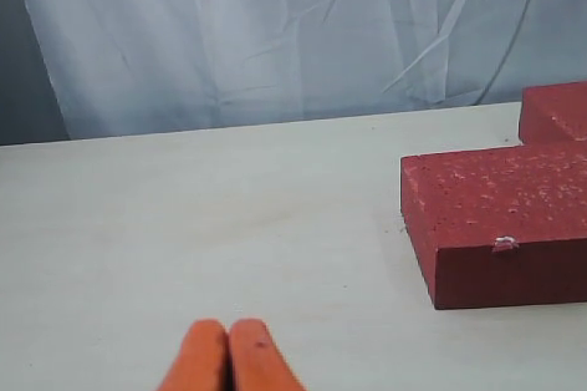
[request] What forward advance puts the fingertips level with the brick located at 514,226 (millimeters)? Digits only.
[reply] 247
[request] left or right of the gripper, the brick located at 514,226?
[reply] right
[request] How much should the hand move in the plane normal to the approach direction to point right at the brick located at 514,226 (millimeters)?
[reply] right by 177; down by 72
